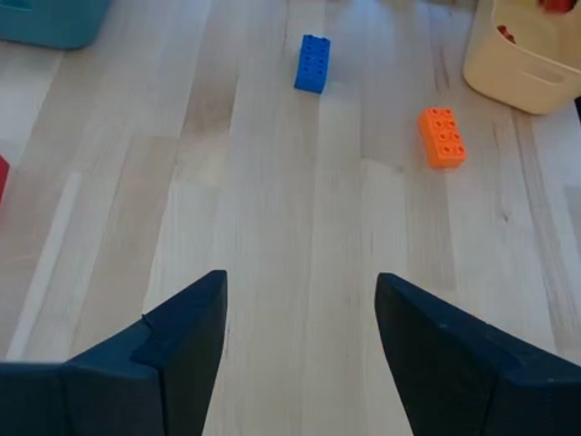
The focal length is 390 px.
Suppose the frame gets spun around a half turn. Would the orange brick near (442, 139) then be to the left or right of the blue block near (316, 46)?
[a] right [b] left
Answer: b
For someone opposite the camera, to bring the orange brick near (442, 139) closer to the blue block near (316, 46), should I say move it to your right or left?
[a] right [b] left
Answer: a
